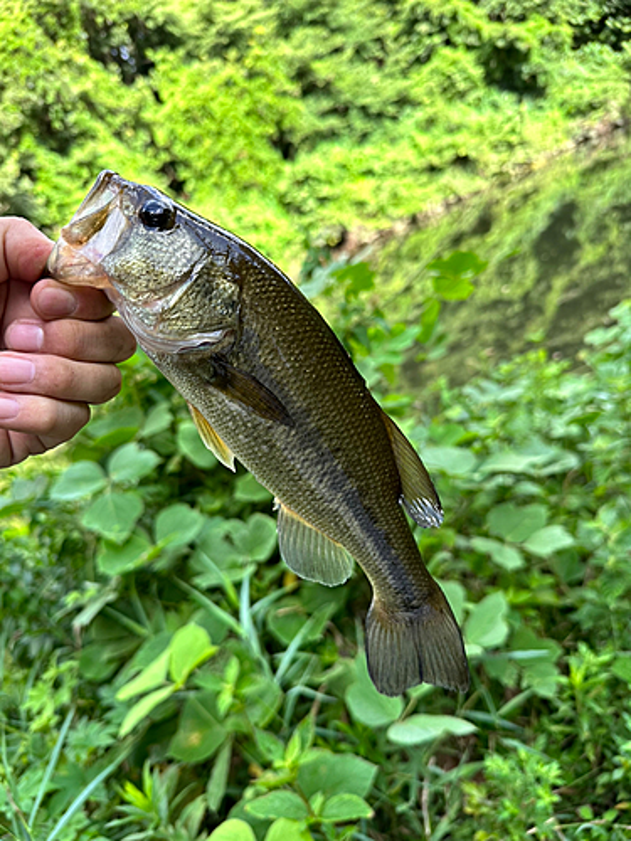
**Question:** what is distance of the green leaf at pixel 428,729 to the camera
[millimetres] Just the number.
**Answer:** 501

